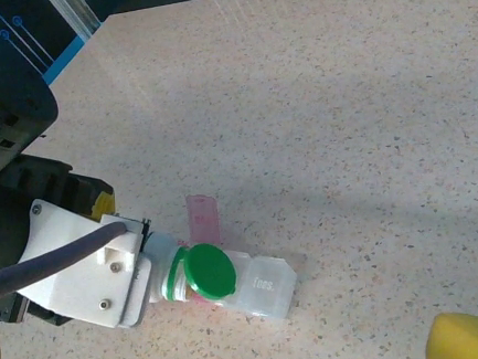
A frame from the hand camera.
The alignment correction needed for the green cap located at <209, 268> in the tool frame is 1 mm right and 106 mm down.
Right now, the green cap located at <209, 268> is 190 mm from the gripper tips.
